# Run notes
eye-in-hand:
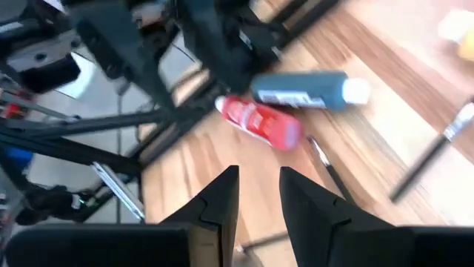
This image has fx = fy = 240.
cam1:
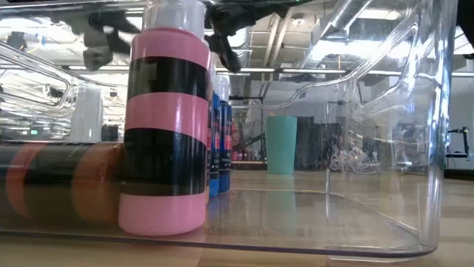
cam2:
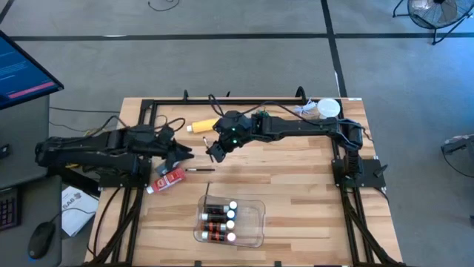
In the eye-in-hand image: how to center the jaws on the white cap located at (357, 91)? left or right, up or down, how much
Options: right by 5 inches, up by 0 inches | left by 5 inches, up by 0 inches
right by 5 inches, up by 0 inches
